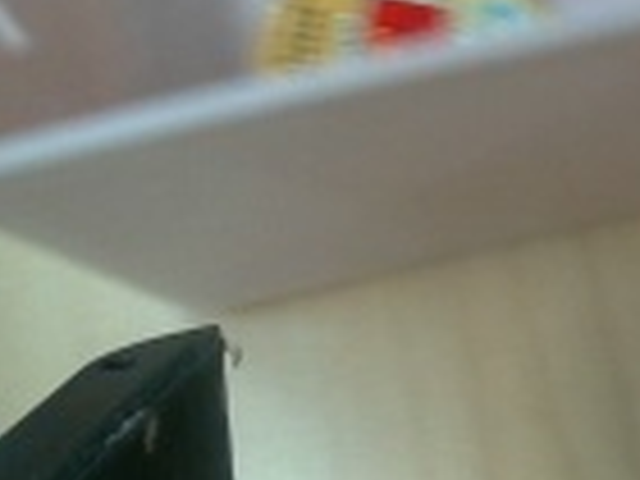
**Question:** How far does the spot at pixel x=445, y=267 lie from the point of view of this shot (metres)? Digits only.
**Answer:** 0.243

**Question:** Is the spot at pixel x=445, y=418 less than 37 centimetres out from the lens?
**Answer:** yes

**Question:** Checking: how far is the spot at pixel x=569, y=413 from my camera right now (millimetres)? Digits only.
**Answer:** 229

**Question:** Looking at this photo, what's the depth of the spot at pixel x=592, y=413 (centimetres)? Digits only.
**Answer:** 22.8

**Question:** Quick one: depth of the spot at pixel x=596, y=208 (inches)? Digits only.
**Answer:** 8.7

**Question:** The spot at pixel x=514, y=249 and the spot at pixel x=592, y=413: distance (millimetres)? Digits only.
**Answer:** 44

